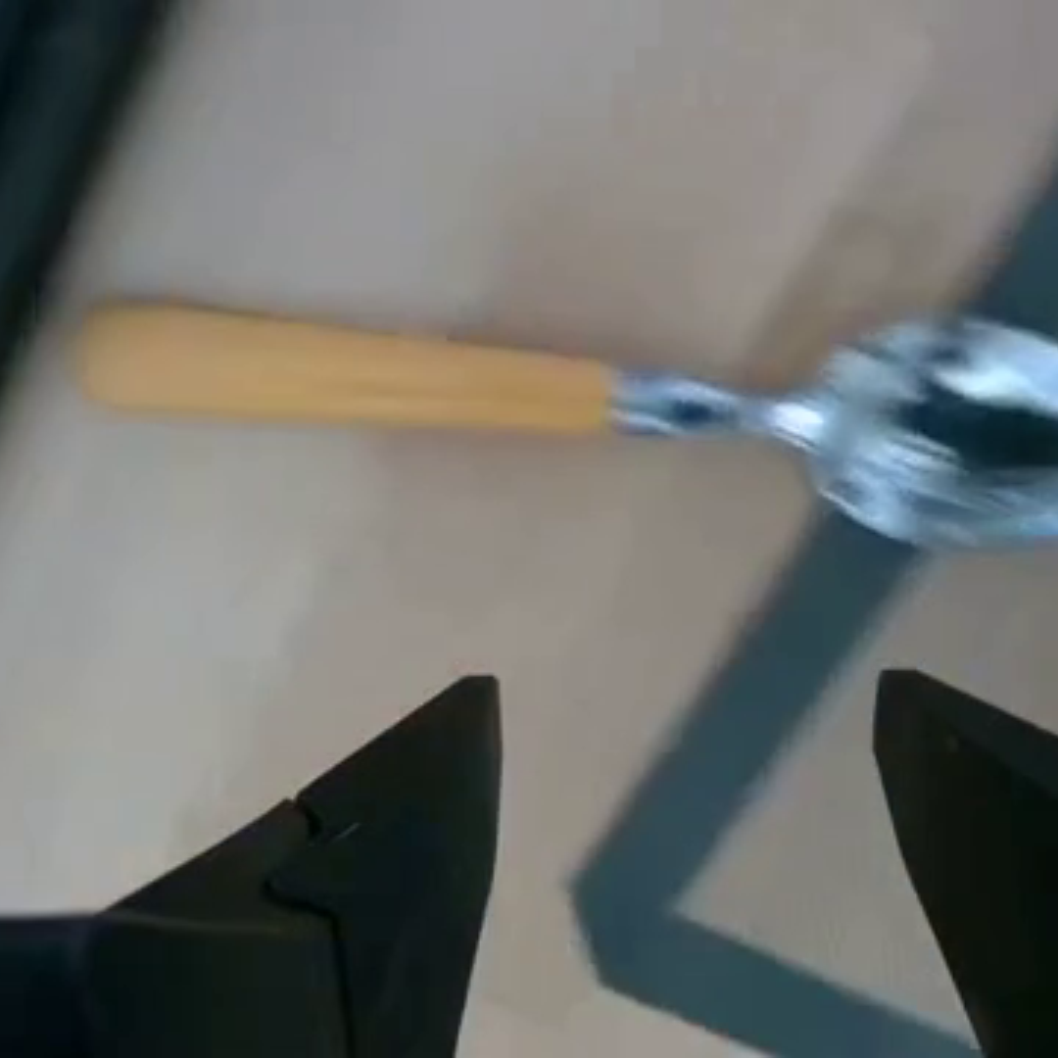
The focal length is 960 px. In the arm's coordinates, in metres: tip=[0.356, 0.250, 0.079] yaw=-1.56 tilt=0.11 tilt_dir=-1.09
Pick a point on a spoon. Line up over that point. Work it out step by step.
Spoon: at (618, 398)
Where the gripper would land: (610, 520)
Offset right in the picture ≈ 0.000 m
Offset up in the picture ≈ 0.024 m
Picture right, in the arm's axes = (cos(yaw), sin(yaw)) = (cos(-1.56), sin(-1.56)) = (0.011, -1.000)
Picture up, in the arm's axes = (-sin(yaw), cos(yaw)) = (1.000, 0.011)
Move = offset right × picture right + offset up × picture up = 0.000 × (0.011, -1.000) + 0.024 × (1.000, 0.011) = (0.024, 0.000) m
Goal = tip + move = (0.356, 0.250) + (0.024, 0.000) = (0.380, 0.250) m
Length of the move = √(0.024² + 0.000²) = 0.024 m
Lined up to begin with (within 0.02 m)? 0.024 ≥ 0.02, so no
